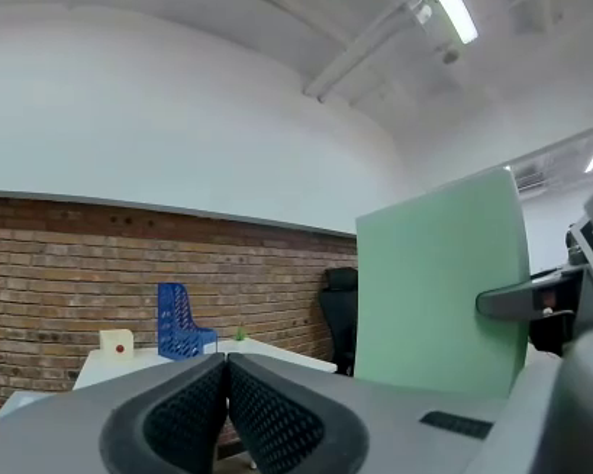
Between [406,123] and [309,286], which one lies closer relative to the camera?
[309,286]

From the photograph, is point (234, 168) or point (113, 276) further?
point (234, 168)

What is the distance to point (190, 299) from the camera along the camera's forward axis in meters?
1.000

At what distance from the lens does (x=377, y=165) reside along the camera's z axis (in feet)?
8.564

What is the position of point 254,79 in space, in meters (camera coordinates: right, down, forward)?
(-0.261, -1.264, 1.531)

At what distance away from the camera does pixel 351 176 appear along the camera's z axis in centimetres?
209.2

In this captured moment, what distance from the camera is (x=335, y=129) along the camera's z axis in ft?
7.035

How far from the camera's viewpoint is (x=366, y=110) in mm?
2898

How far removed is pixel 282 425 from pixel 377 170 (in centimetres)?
280.6

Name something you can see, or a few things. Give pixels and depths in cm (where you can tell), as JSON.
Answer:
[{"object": "file holder", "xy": [180, 323], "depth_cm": 74.1}, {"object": "folder", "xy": [441, 280]}]

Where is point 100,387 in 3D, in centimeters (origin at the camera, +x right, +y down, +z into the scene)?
(-6.6, 5.6, 4.7)

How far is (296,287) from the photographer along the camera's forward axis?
1.516 meters

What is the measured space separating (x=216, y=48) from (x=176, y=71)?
1.799 feet

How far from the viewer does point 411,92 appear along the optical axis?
2.639 metres

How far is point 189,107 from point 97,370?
53.65 inches

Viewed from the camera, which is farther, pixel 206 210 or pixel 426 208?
pixel 206 210

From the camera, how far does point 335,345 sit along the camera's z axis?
1.426 metres

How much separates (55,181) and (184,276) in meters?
0.768
